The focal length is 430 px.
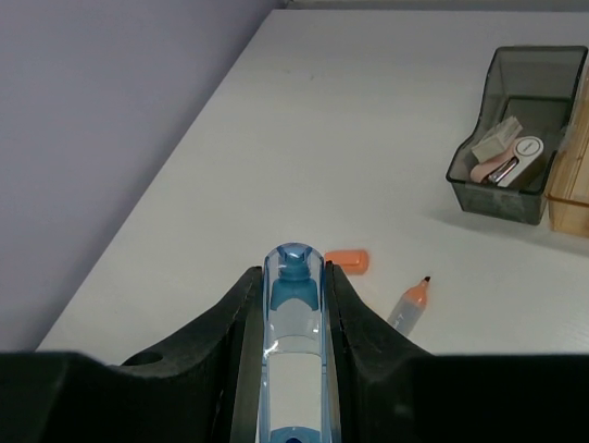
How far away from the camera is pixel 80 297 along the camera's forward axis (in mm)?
627

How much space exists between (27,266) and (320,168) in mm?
425

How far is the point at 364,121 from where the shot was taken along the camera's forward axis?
53.6cm

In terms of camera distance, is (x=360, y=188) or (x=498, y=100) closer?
(x=498, y=100)

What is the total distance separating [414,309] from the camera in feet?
1.259

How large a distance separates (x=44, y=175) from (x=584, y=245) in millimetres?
631

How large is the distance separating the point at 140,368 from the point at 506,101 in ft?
1.579

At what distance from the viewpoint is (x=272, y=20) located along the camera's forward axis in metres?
0.746

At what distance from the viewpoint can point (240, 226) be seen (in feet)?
1.797

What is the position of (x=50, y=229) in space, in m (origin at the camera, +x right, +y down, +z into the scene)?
(-0.340, 0.011, 0.608)

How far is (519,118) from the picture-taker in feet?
1.422

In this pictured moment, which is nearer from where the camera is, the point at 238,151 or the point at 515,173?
the point at 515,173

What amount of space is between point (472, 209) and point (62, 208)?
0.538 meters

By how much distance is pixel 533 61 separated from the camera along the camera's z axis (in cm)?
40.3

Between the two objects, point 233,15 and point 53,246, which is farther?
point 233,15

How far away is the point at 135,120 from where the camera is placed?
654mm

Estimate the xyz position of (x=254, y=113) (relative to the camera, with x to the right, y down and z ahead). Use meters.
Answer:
(-0.059, -0.160, 0.643)

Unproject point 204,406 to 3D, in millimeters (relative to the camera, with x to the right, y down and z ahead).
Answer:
(-13, 28, 64)

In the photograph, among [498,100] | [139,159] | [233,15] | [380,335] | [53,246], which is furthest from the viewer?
[233,15]

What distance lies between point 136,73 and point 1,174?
22.5cm

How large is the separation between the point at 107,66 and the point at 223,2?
0.227 meters

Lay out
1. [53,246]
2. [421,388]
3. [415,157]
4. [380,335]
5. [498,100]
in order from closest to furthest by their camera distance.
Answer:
[421,388] < [380,335] < [498,100] < [415,157] < [53,246]

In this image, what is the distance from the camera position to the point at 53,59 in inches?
21.63
